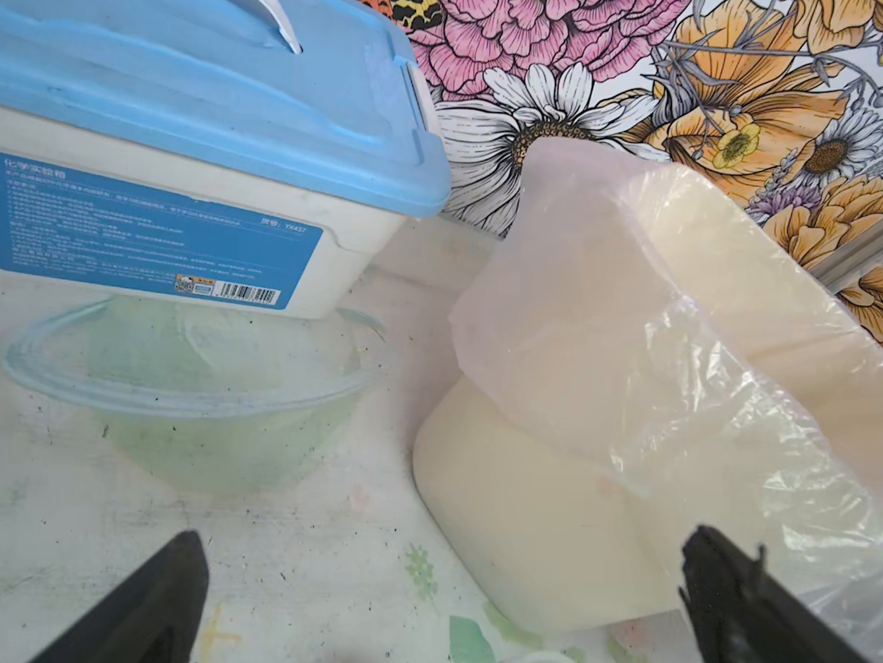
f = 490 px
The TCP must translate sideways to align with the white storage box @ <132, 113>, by 15.3 centimetres to the left.
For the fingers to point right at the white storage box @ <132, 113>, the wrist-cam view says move up.
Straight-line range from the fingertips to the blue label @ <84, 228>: 30.9 centimetres.
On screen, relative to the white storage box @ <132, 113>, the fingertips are lower.
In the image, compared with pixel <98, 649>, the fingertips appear higher.
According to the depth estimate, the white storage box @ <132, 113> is 23.3 centimetres from the camera.
